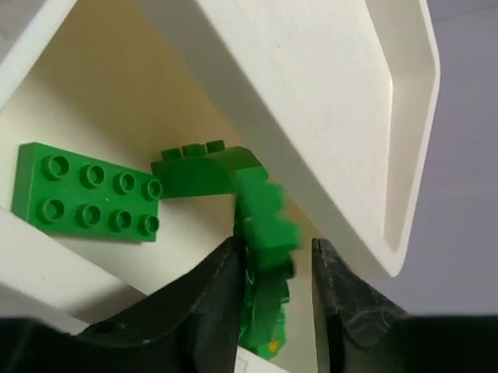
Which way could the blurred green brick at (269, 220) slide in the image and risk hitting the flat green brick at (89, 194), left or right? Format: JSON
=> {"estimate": "left"}
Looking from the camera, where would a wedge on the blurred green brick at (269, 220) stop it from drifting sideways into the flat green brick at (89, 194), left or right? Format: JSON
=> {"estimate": "left"}
